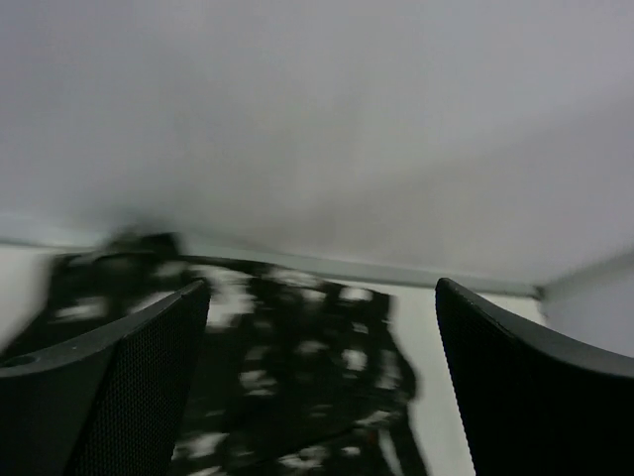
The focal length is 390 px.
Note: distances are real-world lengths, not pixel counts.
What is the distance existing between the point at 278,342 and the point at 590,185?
386mm

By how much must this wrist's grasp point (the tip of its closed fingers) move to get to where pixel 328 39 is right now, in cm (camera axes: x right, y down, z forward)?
(0.5, -14.3, 9.1)

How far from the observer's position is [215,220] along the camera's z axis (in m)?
0.427

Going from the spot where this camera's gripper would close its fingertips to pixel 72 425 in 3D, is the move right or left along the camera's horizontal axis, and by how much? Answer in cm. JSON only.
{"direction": "left", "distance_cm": 4.3}

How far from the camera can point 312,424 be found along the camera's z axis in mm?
402

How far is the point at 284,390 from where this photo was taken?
15.83 inches

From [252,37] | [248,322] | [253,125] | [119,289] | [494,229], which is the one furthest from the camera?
[494,229]

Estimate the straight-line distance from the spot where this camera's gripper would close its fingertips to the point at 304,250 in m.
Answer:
0.364

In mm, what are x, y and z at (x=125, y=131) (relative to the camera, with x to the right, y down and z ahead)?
(-152, -84, 297)

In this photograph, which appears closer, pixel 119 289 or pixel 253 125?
pixel 253 125

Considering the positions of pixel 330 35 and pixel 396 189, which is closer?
pixel 330 35

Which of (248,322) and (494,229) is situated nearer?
(248,322)

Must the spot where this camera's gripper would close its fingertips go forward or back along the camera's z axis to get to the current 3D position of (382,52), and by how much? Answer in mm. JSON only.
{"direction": "forward", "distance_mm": 102}

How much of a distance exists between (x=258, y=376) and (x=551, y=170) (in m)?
0.364

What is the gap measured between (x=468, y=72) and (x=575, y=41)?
0.068 m

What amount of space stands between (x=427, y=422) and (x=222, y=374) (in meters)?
0.278

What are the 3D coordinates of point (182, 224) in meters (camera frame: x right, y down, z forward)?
(-0.155, -0.017, 0.430)

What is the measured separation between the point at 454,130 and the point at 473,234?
0.729ft

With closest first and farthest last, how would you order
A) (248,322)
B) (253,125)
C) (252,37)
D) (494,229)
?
(252,37)
(253,125)
(248,322)
(494,229)

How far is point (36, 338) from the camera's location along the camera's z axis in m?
0.313

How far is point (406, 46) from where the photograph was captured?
0.249 metres

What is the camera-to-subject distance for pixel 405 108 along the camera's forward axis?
30.0 centimetres

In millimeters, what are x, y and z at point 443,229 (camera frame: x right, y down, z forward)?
(153, -13, 492)

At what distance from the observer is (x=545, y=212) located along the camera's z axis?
1.546ft

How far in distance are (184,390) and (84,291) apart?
28.8cm

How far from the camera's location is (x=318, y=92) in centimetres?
27.9

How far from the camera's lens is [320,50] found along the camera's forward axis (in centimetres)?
24.7
